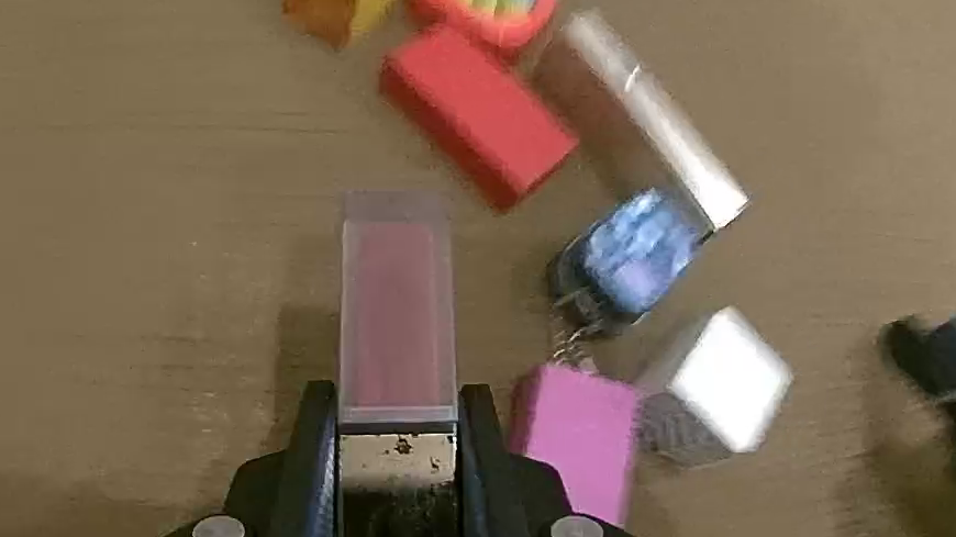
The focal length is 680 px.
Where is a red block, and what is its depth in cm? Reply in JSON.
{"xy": [477, 119], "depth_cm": 20.3}
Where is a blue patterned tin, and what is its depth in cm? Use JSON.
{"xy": [631, 250], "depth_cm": 18.4}
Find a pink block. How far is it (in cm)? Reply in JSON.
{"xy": [576, 454], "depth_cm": 15.7}
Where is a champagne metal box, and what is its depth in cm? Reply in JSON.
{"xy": [642, 119], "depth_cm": 20.2}
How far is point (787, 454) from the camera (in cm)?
19.5
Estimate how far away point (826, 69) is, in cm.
30.4
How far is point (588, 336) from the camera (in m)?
0.196
